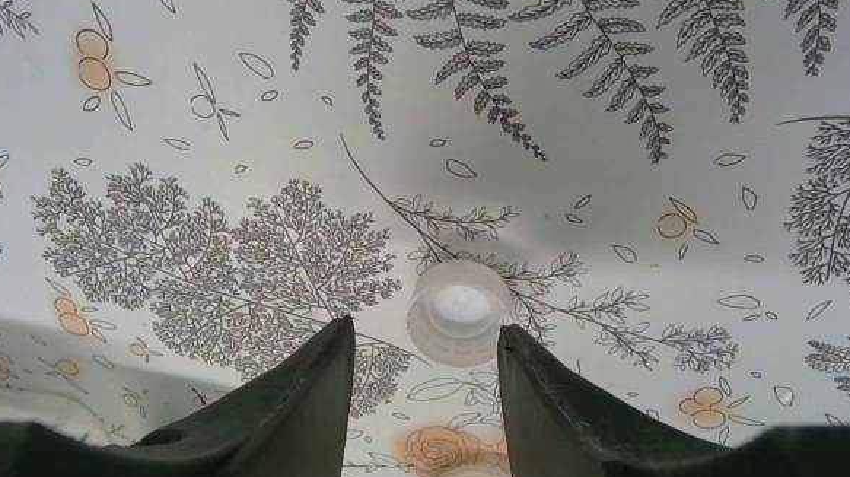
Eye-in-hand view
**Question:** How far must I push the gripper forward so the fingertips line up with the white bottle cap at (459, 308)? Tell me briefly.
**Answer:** Around 1.8 cm forward.

